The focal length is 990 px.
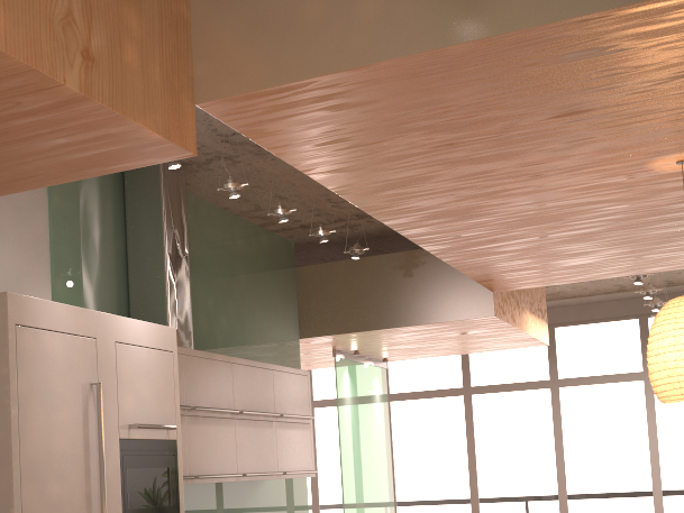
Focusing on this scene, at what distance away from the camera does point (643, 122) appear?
3.88 metres

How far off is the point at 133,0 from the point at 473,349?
6.51 meters

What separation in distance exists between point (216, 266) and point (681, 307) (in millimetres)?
3383

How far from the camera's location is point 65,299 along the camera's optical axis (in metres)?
5.10

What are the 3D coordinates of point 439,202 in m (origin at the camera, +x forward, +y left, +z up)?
(4.79, -0.46, 0.25)

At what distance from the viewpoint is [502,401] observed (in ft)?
37.8

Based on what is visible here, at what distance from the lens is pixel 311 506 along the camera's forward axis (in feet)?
39.9

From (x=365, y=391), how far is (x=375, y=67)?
20.3ft

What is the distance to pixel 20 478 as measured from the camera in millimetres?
3524

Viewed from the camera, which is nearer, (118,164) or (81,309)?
(118,164)

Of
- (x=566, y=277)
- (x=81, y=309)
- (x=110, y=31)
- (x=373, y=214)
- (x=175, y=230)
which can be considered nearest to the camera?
(x=110, y=31)

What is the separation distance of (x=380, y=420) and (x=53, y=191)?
4.99m

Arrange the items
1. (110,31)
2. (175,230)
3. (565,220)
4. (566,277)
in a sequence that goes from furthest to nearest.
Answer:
(566,277), (175,230), (565,220), (110,31)

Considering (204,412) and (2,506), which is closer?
(2,506)

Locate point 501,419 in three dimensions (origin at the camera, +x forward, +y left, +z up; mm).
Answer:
(11486, -1862, -1893)

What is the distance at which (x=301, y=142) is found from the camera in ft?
12.6

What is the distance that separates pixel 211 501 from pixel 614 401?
20.5ft

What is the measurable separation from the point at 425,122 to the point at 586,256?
9.25ft

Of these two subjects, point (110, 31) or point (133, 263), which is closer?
point (110, 31)

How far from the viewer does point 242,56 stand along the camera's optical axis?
3.36 metres

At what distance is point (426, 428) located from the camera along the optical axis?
1180cm

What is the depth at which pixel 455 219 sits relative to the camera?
16.8 ft

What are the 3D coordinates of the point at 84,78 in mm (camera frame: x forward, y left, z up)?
(2820, 712, 489)
